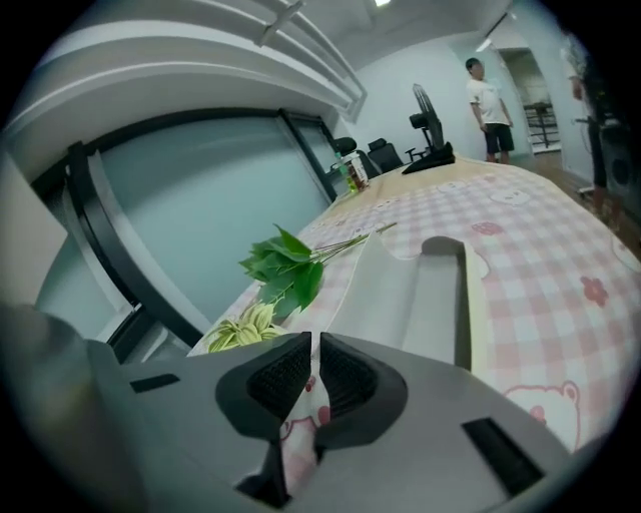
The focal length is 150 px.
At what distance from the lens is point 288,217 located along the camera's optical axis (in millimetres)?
1169

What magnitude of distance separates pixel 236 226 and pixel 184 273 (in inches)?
15.35

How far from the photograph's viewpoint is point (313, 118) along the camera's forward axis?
5.196ft

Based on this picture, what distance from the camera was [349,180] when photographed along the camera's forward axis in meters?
0.835

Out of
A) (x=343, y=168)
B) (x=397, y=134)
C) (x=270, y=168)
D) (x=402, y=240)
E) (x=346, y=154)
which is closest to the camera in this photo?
(x=402, y=240)

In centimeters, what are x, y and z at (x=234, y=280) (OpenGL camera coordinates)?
(-47.8, -13.3, -78.6)

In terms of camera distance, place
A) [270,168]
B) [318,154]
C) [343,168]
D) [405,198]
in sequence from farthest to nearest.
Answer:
1. [318,154]
2. [270,168]
3. [343,168]
4. [405,198]

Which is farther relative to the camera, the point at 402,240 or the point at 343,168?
the point at 343,168

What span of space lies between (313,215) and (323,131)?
1.445m

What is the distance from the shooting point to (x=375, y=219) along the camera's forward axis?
35.4 centimetres

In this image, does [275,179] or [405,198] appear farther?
[275,179]

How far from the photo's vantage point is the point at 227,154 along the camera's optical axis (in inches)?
32.09

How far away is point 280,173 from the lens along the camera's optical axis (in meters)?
1.163

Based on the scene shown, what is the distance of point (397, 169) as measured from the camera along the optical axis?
792 millimetres

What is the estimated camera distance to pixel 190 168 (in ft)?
2.078

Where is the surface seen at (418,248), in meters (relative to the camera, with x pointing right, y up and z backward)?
(0.142, 0.011, -0.196)

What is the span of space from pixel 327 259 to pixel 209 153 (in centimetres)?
104.4

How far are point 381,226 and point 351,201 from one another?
14.90 inches

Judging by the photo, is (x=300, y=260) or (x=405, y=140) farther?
(x=405, y=140)

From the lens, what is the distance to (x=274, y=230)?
1.048 meters

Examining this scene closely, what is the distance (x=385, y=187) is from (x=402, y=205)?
27.6cm

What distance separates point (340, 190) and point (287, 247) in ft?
6.020

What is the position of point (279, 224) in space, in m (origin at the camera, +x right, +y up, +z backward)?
(-0.293, 0.235, -1.089)
